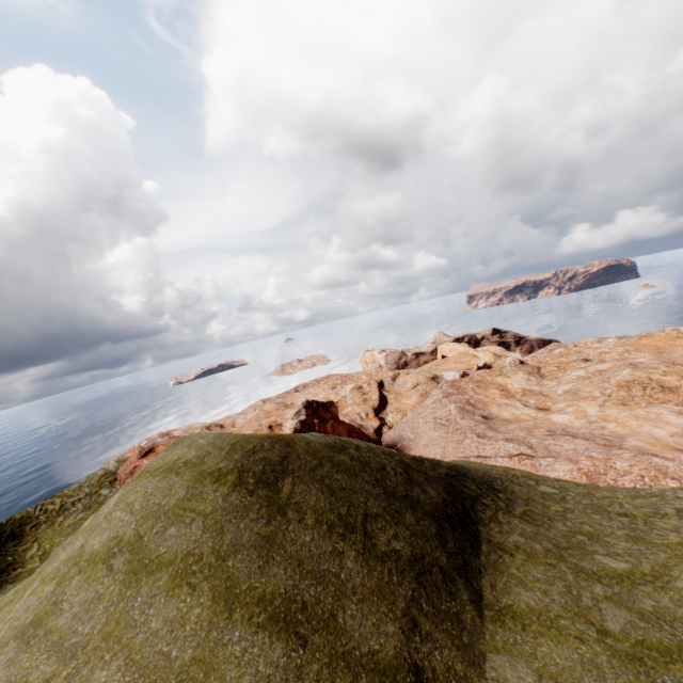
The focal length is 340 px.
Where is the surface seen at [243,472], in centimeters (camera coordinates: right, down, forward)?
(-352, 471, 1231)

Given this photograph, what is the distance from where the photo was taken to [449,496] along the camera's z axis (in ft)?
48.7

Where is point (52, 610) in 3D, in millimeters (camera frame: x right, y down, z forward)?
(-8242, 7693, 9750)

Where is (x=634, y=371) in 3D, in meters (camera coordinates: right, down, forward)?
(30.24, 3.14, 35.25)

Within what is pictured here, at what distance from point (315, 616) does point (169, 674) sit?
3.30 metres

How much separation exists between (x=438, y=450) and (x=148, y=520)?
29.1 m

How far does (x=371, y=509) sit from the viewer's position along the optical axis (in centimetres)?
1209

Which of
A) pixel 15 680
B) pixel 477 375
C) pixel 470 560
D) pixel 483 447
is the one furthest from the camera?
pixel 477 375

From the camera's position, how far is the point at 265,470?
496 inches

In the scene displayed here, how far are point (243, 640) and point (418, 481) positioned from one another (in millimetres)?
9117

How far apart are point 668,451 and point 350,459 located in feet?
73.7

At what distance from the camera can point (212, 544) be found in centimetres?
990

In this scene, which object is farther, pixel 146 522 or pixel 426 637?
pixel 146 522

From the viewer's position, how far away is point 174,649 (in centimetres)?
785

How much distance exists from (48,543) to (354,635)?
1014 inches

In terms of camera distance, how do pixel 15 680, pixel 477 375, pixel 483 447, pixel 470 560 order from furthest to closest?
pixel 477 375, pixel 483 447, pixel 470 560, pixel 15 680

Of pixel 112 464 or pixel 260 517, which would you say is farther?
pixel 112 464

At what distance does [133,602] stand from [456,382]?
44.8m

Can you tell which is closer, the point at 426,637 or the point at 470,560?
the point at 426,637

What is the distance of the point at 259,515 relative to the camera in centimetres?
1084

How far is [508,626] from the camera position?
9188 mm

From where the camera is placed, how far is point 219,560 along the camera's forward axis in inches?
374

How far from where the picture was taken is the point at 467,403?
130 ft
